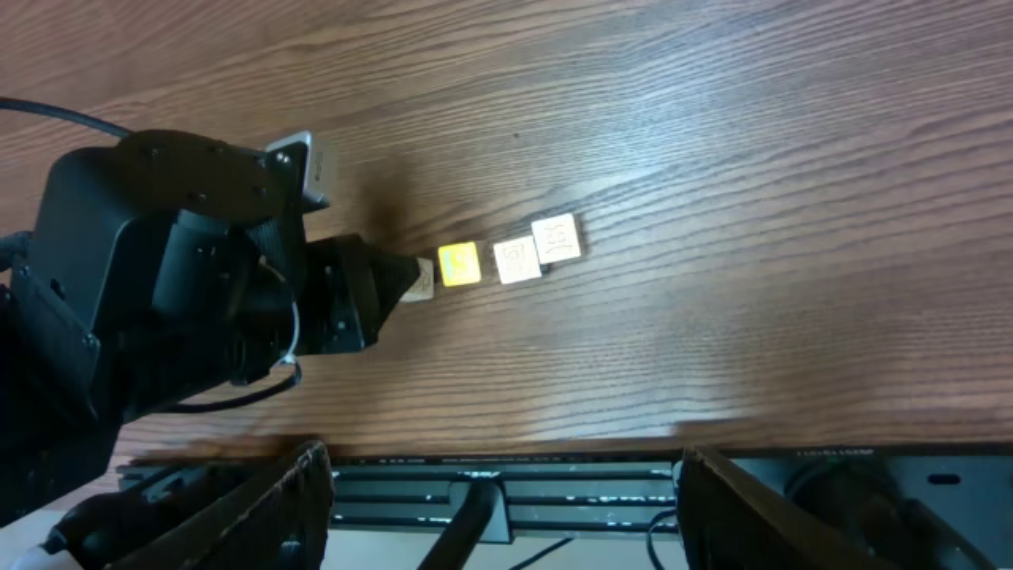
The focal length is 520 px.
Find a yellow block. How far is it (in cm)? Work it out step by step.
Position in the image: (459, 254)
Endpoints: (457, 245), (462, 284)
Apparent size = sqrt((462 - 457)^2 + (284 - 245)^2) = 39 px
True size ≈ 2.9 cm
Depth = focal length * true size / apparent size = 520 * 2.9 / 39 = 38.7 cm
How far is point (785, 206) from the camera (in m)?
0.34
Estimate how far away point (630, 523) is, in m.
0.37
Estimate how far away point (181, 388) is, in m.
0.22
